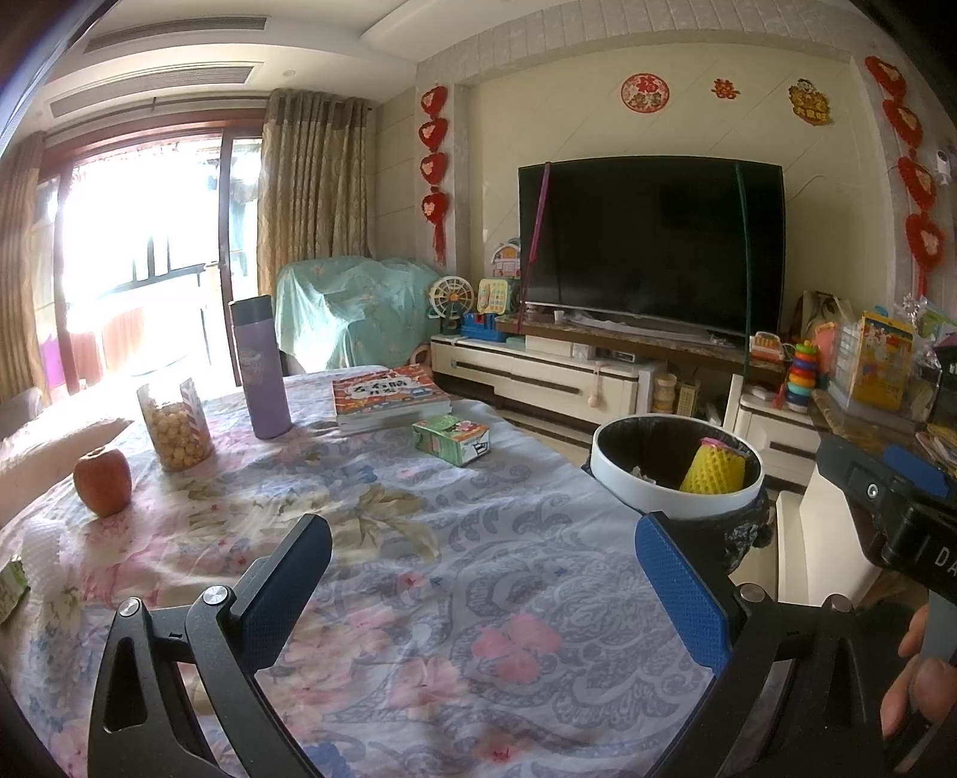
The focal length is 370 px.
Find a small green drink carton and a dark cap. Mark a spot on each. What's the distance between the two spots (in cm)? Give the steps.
Small green drink carton: at (452, 440), depth ≈ 38.1 cm
Dark cap: at (251, 311), depth ≈ 39.9 cm
Gap in the image plane ≈ 31.2 cm
Depth gap = 39.9 - 38.1 = 1.8 cm
Total distance = √(gap in the image plane² + depth gap²) = √(31.2² + 1.8²) = 31.3 cm
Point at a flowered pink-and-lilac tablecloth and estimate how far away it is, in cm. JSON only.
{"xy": [478, 568], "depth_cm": 24.7}
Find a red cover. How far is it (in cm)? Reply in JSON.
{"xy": [389, 394], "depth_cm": 51.2}
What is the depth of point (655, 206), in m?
1.163
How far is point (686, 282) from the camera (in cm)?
119.3
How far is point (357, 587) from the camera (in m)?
0.225
